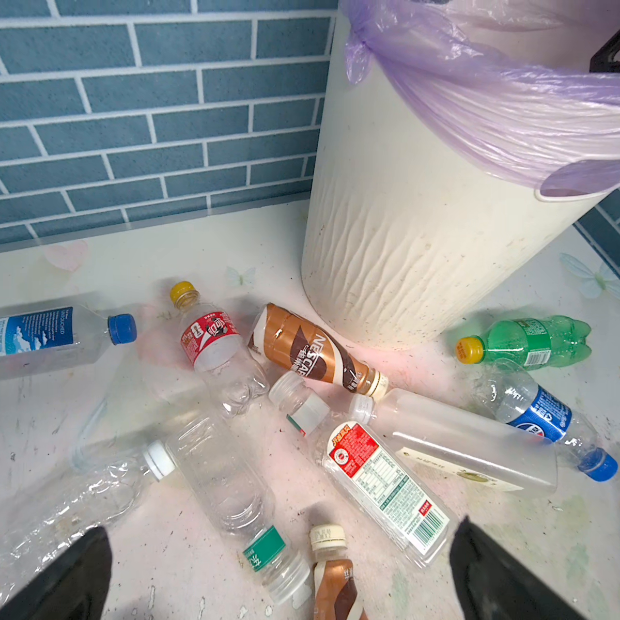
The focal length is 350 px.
Working up from the photo's lower edge, would the white cap at (159, 461) be met later than the green bottle at (542, 343)? Answer: no
Splitting the image with a vertical line between the green bottle at (542, 343) and the white cap at (159, 461), is the white cap at (159, 461) in the left or right part? Answer: left
Would the left-right distance between the green bottle at (542, 343) and the white cap at (159, 461) start shrinking if the green bottle at (542, 343) rolled toward the left of the picture? Answer: yes
